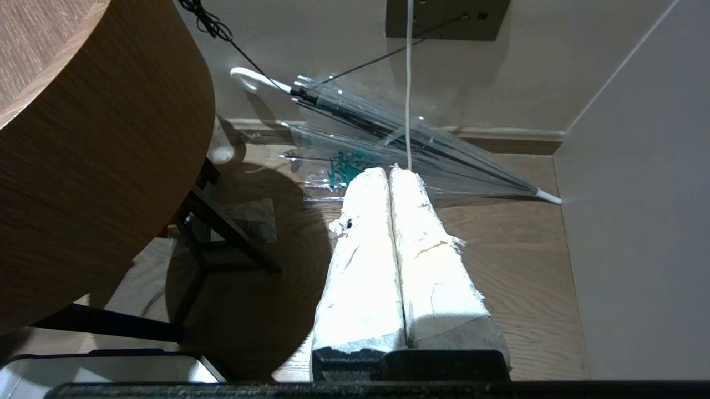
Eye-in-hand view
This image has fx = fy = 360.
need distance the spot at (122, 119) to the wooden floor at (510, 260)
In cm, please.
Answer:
About 71.1 cm.
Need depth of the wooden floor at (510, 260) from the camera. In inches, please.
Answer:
About 28.9 in.
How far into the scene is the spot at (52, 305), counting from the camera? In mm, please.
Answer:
About 279 mm.
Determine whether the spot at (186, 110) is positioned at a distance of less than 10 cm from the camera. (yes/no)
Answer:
No.
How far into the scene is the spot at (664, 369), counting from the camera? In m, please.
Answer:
About 0.476 m.
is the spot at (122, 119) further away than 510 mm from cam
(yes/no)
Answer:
No.
